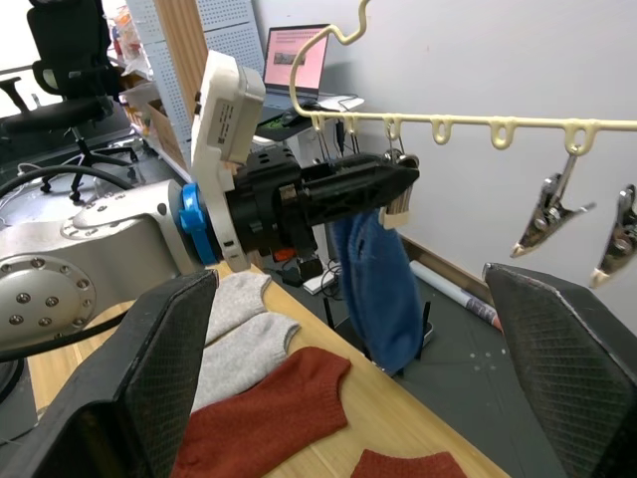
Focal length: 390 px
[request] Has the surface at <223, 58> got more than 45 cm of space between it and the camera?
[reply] no
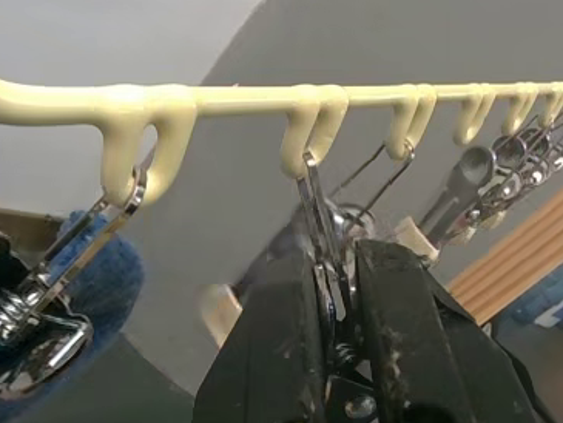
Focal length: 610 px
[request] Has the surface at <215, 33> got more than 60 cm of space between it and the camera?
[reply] yes
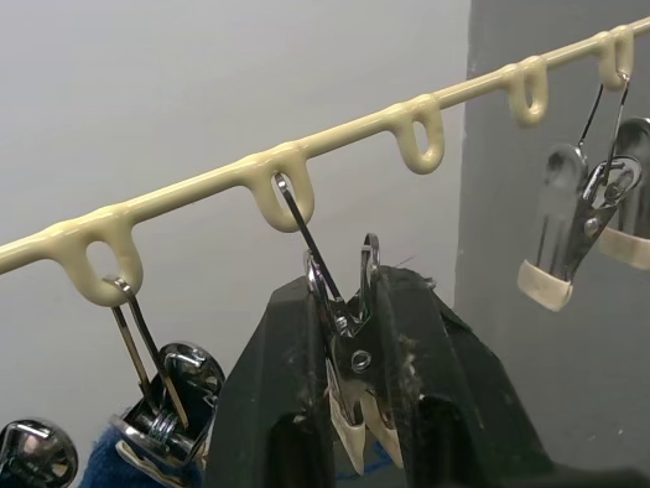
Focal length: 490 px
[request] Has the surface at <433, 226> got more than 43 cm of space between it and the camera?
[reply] yes
